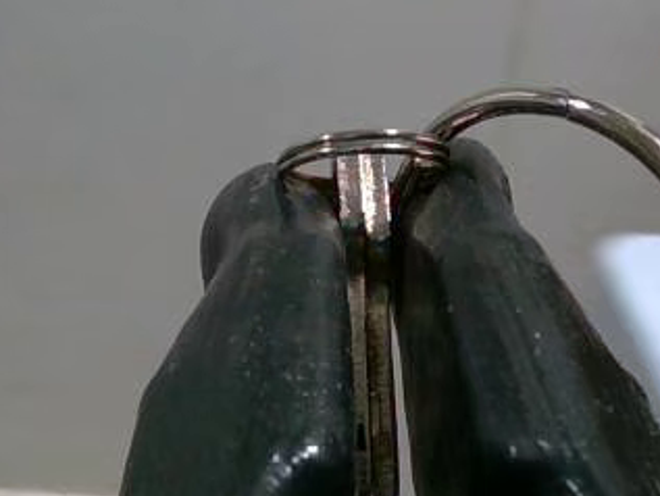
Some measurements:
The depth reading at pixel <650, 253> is 35cm.
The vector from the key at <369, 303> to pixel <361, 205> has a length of 1cm.
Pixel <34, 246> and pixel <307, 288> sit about 79cm from each other.
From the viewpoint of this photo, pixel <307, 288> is 7cm away.
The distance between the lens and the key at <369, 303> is 9cm.
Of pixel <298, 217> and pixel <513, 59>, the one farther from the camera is pixel <513, 59>.
